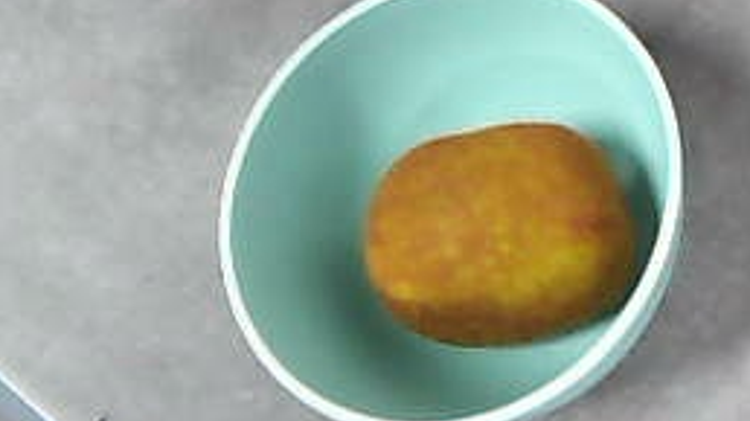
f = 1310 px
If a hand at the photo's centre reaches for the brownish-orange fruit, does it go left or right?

right

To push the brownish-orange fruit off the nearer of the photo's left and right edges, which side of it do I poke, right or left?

left

